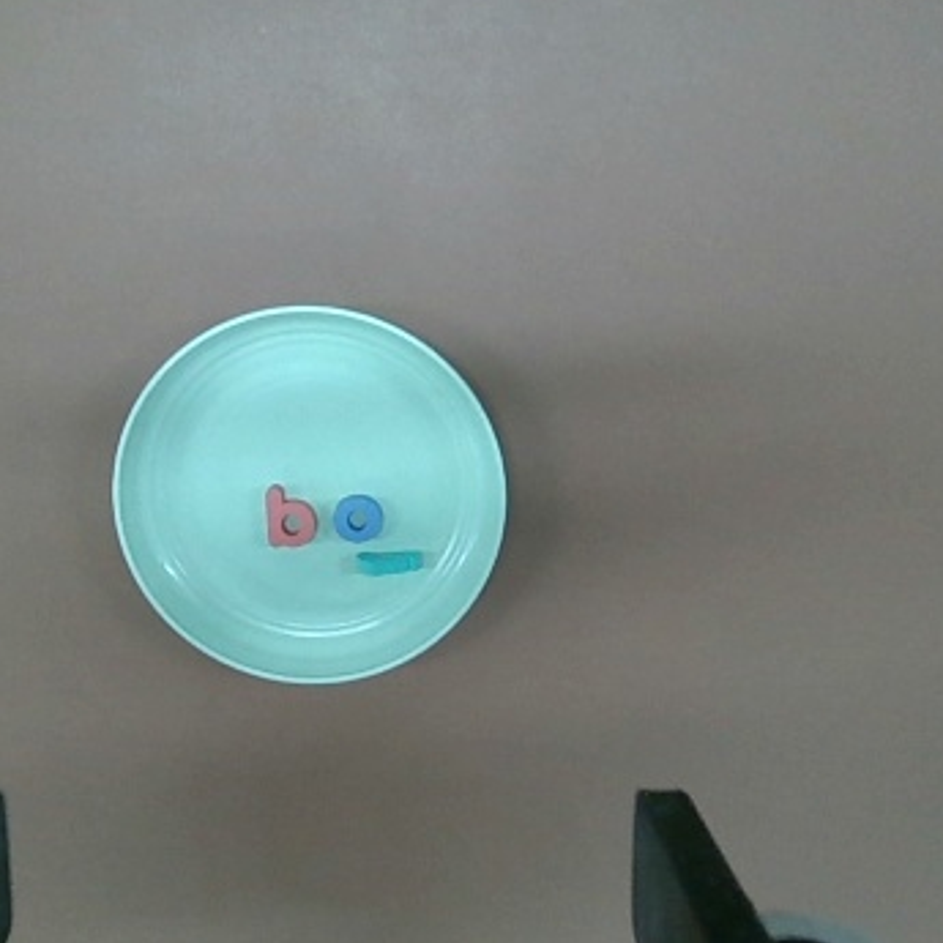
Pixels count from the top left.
Could you tell me whether the green plate would fit into a gap 10 inches wide? Reply YES or NO.
YES

How much distance separates the camera from the green plate, in inches? Leave out the unit.
22.2

